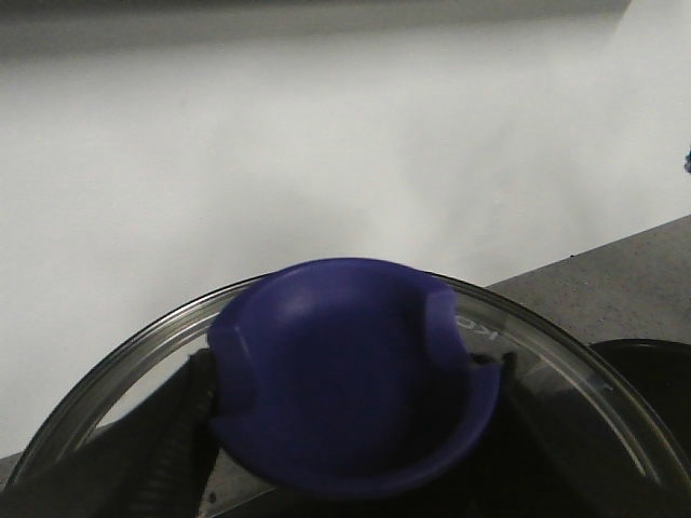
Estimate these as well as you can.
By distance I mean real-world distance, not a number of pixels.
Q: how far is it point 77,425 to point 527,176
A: ~0.455 metres
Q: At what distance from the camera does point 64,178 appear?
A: ~0.283 metres
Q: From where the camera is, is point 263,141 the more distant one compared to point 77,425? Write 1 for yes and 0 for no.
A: 1
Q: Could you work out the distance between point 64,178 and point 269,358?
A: ~0.228 metres
